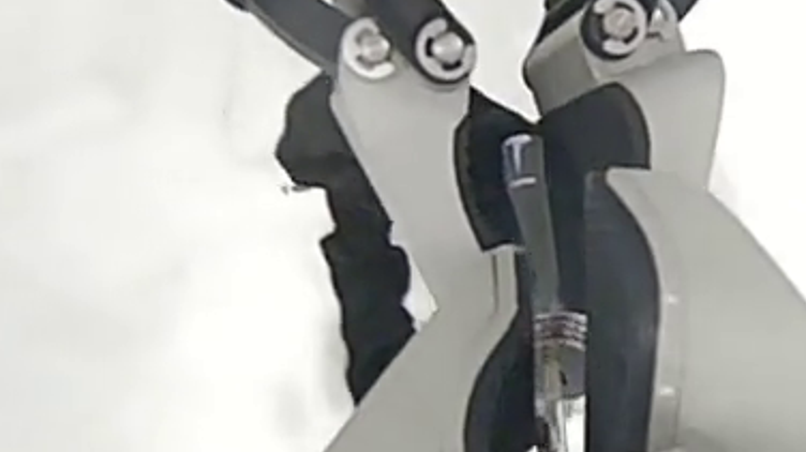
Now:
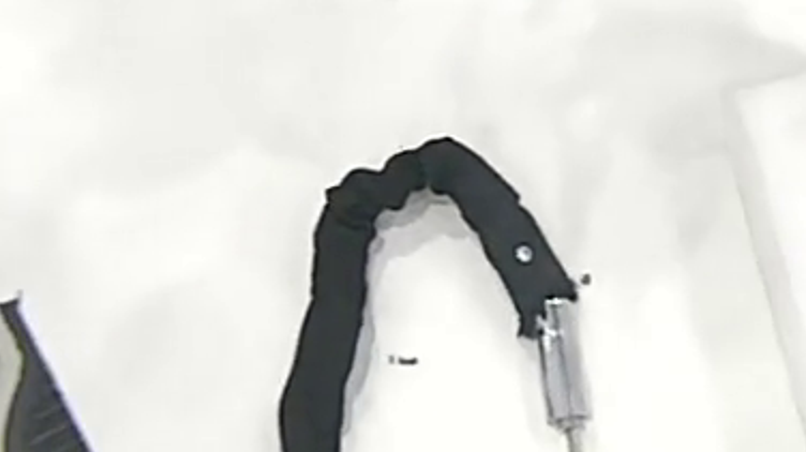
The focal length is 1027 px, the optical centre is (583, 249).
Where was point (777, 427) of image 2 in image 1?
hidden
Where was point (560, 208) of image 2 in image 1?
hidden
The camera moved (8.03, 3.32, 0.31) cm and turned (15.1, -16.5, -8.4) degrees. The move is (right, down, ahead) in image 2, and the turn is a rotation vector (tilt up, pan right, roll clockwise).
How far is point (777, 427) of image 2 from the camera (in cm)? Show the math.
In image 1: hidden, so can't triangulate
Estimated depth ≈ 41.2 cm
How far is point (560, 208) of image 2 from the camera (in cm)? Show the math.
In image 1: hidden, so can't triangulate
Estimated depth ≈ 45.3 cm
